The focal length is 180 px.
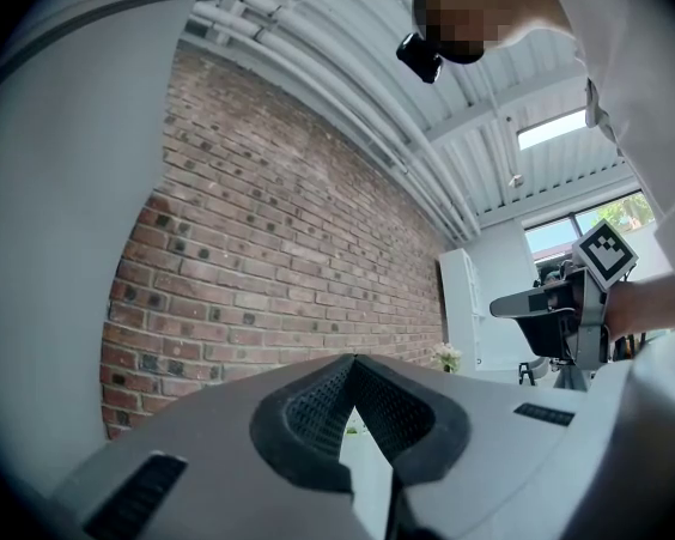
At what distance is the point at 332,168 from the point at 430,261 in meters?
1.34

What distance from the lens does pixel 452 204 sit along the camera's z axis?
79.12 inches

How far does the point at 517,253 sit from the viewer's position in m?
1.95

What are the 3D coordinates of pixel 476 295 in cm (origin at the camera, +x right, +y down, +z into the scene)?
(154.2, 29.1, 167.1)

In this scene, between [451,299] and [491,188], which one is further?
[491,188]

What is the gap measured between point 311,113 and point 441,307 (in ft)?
6.73

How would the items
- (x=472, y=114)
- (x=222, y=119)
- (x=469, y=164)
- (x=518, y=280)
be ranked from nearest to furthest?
(x=222, y=119)
(x=472, y=114)
(x=469, y=164)
(x=518, y=280)

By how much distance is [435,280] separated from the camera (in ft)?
5.55

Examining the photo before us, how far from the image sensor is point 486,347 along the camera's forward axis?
1963 millimetres

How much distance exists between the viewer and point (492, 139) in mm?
1276

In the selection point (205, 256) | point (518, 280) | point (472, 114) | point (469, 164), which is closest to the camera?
point (205, 256)

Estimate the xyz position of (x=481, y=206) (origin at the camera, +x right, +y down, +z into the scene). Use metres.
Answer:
(2.322, -1.028, 2.312)

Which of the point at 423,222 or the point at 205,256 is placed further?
the point at 423,222

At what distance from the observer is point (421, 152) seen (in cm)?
145.2

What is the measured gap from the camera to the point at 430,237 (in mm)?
1911

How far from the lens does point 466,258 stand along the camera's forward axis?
1.62 metres

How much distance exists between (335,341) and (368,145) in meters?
1.62

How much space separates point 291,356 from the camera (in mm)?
624

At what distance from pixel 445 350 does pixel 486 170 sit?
2.31m

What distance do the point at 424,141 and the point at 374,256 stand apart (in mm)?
1075

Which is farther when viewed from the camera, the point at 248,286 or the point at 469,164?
the point at 469,164

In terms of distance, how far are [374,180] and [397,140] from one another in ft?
1.27

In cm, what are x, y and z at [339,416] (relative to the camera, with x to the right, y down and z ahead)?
(0.0, 8.6, 8.9)
